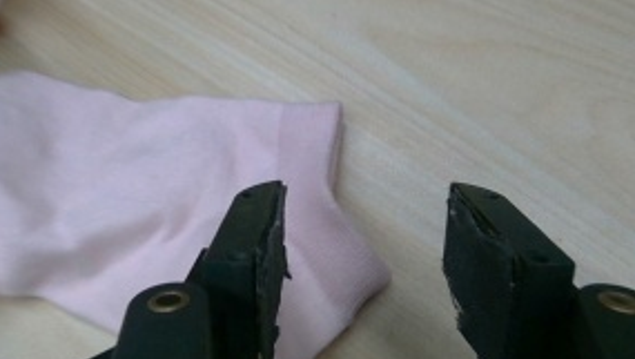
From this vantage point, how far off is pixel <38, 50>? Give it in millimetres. Depth: 184 millimetres.
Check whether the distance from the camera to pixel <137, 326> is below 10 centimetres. yes
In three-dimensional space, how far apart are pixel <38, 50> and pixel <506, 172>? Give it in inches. ~6.8 inches
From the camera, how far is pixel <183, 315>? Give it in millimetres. It's 65 millimetres away.
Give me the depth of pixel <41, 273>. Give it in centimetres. It's about 14.3 centimetres away.
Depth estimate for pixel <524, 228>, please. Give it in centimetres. It's roughly 7.8 centimetres from the lens.
